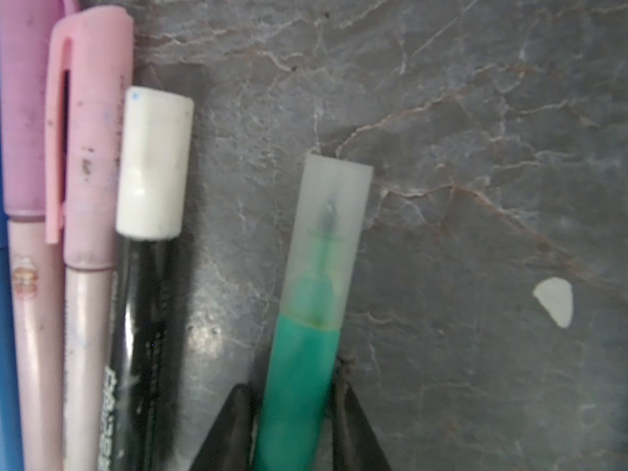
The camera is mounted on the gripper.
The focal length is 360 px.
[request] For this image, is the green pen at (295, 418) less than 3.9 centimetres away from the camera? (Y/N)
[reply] N.
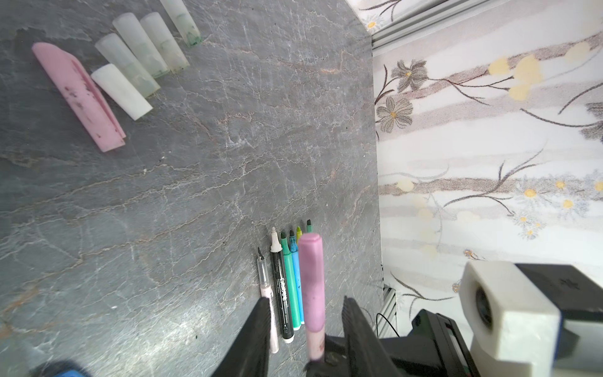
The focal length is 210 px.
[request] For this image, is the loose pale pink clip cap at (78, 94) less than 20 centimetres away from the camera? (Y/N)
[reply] Y.
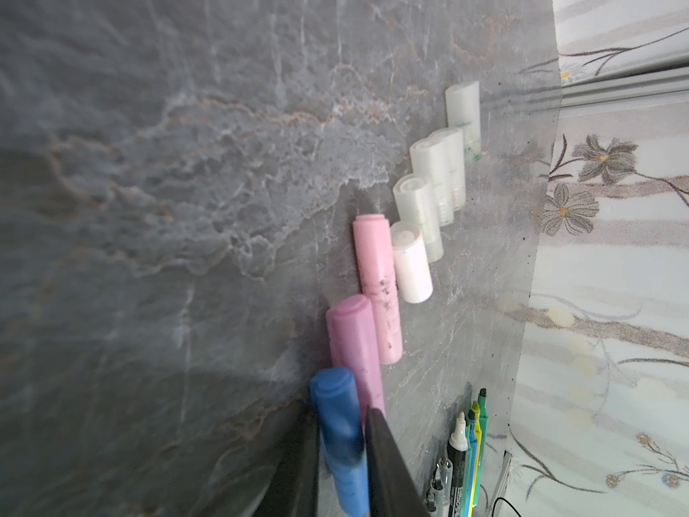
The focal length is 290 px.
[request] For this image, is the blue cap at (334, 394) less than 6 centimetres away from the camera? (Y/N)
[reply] N.
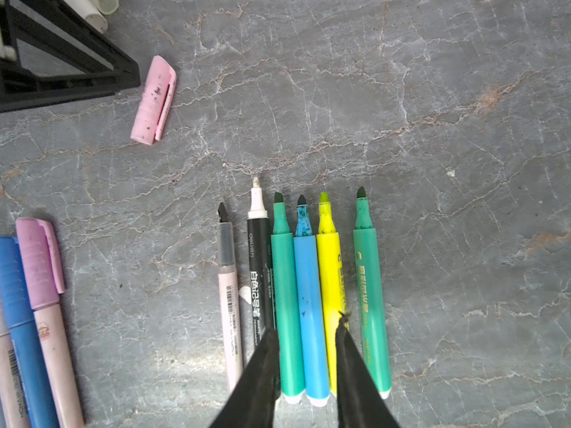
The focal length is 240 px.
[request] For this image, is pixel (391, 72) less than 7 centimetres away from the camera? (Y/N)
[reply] N.
